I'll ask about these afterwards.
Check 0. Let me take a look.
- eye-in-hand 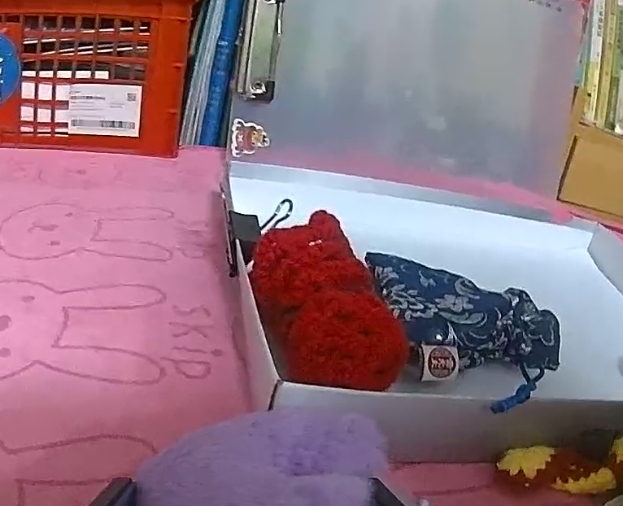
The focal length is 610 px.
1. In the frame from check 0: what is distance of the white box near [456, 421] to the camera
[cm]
Roughly 20.7 cm from the viewpoint.
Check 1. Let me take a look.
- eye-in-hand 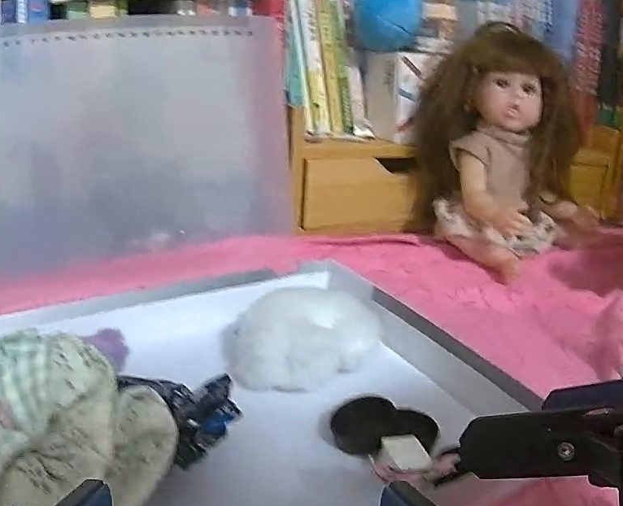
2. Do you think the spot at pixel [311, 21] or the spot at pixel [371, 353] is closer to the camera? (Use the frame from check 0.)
I'd say the spot at pixel [371, 353].
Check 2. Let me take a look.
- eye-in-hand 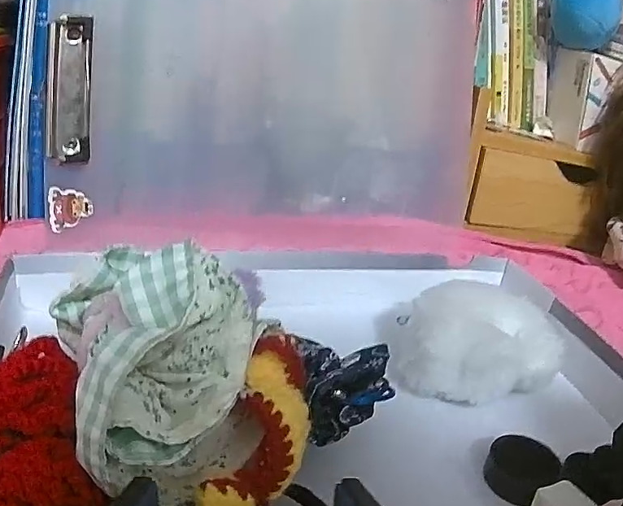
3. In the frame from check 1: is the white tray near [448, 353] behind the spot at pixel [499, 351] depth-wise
no
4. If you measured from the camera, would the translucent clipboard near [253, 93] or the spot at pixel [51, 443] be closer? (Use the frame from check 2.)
The spot at pixel [51, 443] is nearer.
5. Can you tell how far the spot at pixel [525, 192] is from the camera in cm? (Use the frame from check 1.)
It's about 59.9 cm away.
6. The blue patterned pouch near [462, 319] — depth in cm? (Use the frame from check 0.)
It's roughly 25.7 cm from the lens.
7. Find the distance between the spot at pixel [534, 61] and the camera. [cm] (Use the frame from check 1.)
Somewhere near 56.0 cm.
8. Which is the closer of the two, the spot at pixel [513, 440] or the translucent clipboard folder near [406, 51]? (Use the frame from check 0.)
the spot at pixel [513, 440]
